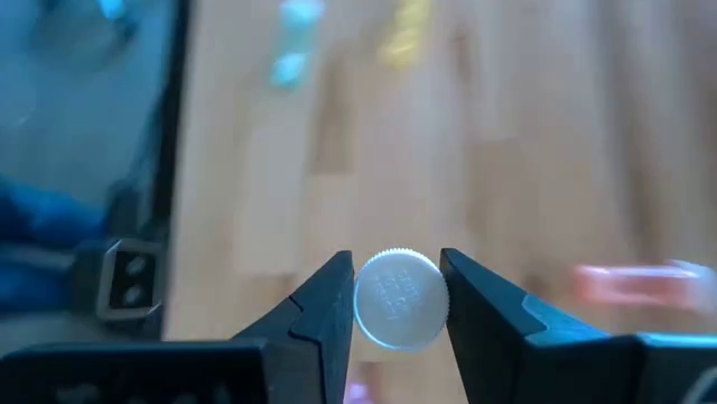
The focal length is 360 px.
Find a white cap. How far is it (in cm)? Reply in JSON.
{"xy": [399, 290], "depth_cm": 9.8}
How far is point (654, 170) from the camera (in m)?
0.23
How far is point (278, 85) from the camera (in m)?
0.28
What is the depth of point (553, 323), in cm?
6.4
